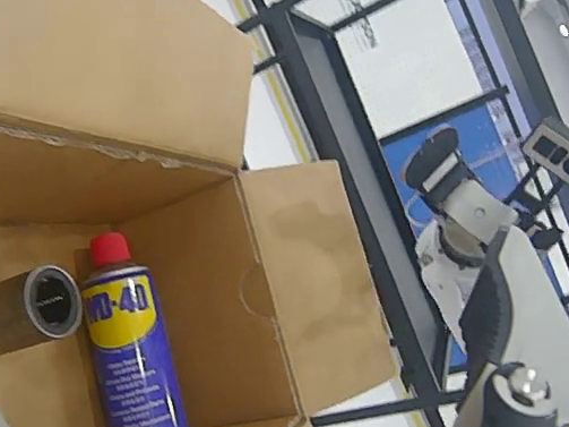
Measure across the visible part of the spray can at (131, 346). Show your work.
Actual size ~ 6.3 cm
Edges: (92, 356), (167, 339)
Apparent size = sqrt((167 - 92)**2 + (356 - 339)**2) = 77 px
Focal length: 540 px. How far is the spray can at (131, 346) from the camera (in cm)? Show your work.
Distance = focal length * actual size / apparent size = 540 * 6.3 / 77 = 44.2 cm
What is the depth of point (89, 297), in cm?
46.2
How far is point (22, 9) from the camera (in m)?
0.26
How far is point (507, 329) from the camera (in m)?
0.10
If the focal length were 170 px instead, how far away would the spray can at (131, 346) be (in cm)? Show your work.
Distance = focal length * actual size / apparent size = 170 * 6.3 / 77 = 13.9 cm
